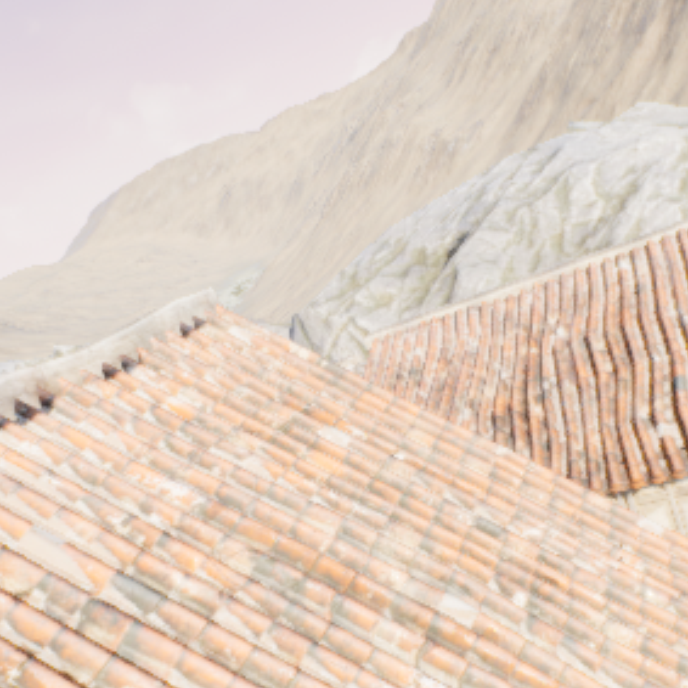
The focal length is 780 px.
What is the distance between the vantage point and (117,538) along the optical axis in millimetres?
3387

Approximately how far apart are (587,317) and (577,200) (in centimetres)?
1166

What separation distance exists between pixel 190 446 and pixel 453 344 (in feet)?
21.9

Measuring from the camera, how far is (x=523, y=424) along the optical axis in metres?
8.40

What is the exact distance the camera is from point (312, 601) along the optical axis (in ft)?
11.5

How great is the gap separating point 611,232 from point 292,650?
16999mm

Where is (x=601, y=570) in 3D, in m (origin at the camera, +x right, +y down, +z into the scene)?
(1.60, 1.41, 4.61)

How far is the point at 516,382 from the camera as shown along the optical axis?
29.5ft

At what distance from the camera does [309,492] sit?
4.30 metres

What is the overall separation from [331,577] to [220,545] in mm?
568

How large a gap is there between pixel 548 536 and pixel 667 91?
48.3 meters

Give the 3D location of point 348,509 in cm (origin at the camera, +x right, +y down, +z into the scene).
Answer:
(3, 95, 427)

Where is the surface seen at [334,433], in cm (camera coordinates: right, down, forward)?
(-6, 60, 497)

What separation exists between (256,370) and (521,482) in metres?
1.99

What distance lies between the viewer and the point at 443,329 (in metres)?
10.8

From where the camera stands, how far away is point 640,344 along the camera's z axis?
28.0 feet

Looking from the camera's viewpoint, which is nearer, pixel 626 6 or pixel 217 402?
pixel 217 402

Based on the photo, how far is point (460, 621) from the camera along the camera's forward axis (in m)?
3.78

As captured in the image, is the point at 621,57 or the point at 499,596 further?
the point at 621,57

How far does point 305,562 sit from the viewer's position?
373 centimetres

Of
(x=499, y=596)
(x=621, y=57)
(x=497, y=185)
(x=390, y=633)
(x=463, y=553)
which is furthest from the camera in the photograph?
(x=621, y=57)

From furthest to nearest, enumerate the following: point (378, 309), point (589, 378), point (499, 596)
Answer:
1. point (378, 309)
2. point (589, 378)
3. point (499, 596)

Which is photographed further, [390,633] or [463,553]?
[463,553]
